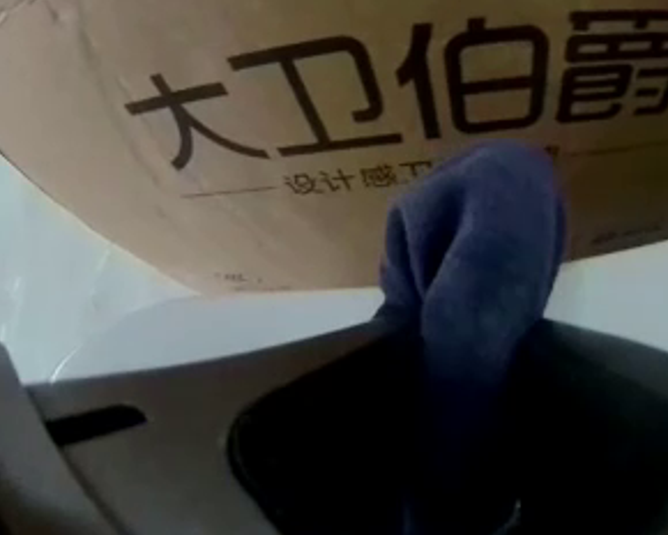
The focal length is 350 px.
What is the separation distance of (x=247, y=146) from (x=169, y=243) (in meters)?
0.206

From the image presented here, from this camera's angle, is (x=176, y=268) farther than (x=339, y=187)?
Yes

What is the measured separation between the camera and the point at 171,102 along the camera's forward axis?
0.204 metres

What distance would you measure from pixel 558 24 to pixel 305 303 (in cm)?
17.0

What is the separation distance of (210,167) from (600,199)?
29.9 centimetres

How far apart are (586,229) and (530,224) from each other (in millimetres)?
235

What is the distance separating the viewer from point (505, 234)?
91 mm

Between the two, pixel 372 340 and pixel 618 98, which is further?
pixel 618 98

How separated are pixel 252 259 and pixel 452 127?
0.264 metres

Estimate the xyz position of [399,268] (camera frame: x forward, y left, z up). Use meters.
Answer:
(0.117, -0.021, -0.001)

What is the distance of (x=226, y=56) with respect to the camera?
0.545 ft

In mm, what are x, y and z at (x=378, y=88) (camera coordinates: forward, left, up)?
(166, -19, 92)

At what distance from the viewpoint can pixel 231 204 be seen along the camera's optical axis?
294 millimetres

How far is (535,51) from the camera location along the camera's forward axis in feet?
0.405

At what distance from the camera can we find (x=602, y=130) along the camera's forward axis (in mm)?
157

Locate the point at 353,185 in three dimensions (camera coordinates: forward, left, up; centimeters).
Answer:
(24.6, -1.2, 5.7)

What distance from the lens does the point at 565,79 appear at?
0.435ft

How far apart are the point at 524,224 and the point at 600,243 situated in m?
0.272

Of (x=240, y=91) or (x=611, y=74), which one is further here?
(x=240, y=91)

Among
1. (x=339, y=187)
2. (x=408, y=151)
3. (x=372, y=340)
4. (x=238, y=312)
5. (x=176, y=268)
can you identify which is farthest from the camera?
(x=176, y=268)

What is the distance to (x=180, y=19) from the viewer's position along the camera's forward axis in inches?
5.91

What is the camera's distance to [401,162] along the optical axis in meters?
0.217

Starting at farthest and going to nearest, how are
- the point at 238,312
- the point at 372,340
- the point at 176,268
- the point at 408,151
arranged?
the point at 176,268 > the point at 408,151 > the point at 238,312 > the point at 372,340
